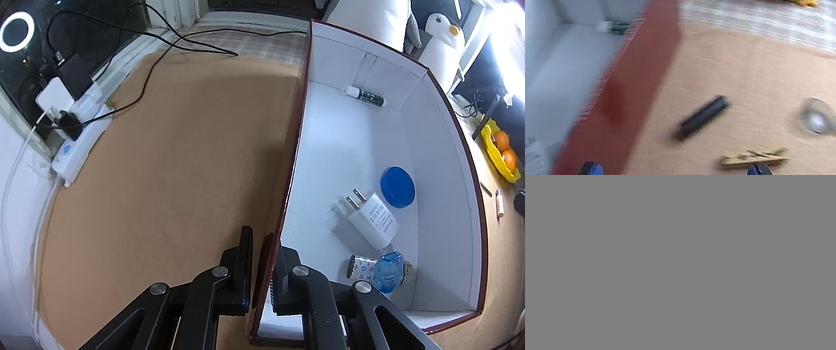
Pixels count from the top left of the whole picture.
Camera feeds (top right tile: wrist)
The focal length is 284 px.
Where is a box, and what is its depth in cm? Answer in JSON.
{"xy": [626, 91], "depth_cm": 22.8}
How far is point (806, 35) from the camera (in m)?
0.336
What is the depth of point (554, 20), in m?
0.375
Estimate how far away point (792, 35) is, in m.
0.336
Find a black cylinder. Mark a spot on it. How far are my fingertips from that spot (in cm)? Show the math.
Where the fingertips would meet: at (676, 171), depth ≈ 12.9 cm
Black cylinder: at (702, 117), depth ≈ 27.0 cm
Ahead = object depth - fingertip depth = 27.0 - 12.9 = 14.1 cm
Right of the fingertips ≈ 2.6 cm
Down from the fingertips ≈ -1.4 cm
Distance = √(ahead² + right² + down²) = √(14.1² + 2.6² + (-1.4)²) = 14.4 cm
